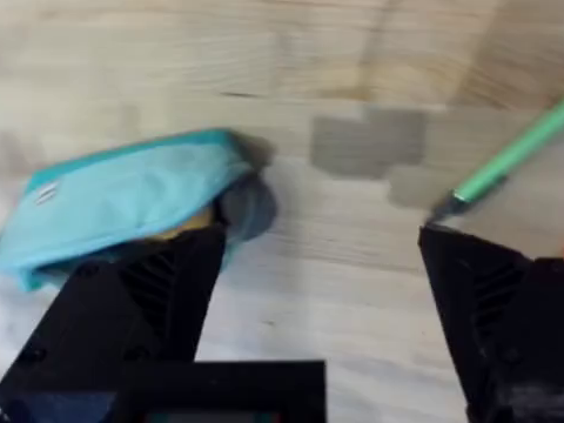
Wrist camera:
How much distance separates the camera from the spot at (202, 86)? 33.9 centimetres
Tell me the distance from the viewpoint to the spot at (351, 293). 36.4 centimetres
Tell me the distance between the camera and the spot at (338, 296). 37.0 centimetres
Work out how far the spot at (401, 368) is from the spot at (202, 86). 29.4 centimetres
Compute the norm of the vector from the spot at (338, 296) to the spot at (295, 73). 18.9 centimetres
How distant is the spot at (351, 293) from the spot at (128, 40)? 27.3 centimetres
